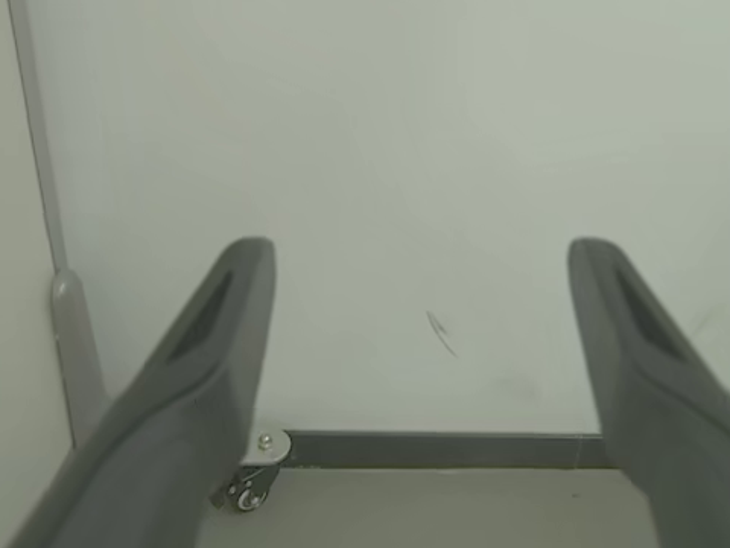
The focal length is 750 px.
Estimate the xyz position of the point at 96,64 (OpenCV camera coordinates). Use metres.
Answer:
(-0.210, -0.164, 0.588)

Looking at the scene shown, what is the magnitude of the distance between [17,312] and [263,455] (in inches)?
10.02

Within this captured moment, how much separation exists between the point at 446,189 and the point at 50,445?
40.5 cm

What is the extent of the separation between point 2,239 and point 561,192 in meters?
0.446

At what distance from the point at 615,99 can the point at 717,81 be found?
0.086 meters

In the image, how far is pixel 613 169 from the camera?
2.042 feet

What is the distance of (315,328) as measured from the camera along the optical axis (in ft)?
2.361

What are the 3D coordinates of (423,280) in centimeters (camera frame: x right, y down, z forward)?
(5.6, 0.7, 69.1)

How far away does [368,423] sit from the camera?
2.571 feet

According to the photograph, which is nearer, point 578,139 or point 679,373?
point 679,373

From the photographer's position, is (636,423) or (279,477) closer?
(636,423)

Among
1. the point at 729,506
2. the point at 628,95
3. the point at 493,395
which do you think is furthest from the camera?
the point at 493,395

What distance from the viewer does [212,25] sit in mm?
568

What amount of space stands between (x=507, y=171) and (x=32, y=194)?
1.265 ft

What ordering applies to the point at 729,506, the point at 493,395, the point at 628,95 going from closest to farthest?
the point at 729,506, the point at 628,95, the point at 493,395

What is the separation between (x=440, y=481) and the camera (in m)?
0.791

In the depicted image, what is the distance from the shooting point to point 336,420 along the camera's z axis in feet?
2.563

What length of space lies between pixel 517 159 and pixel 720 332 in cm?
28.1

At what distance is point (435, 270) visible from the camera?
0.684m

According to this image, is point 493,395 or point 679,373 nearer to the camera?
point 679,373

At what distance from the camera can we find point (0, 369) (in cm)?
59.6

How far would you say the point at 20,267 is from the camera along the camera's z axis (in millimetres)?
604

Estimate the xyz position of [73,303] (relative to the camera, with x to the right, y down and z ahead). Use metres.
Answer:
(-0.245, 0.024, 0.669)
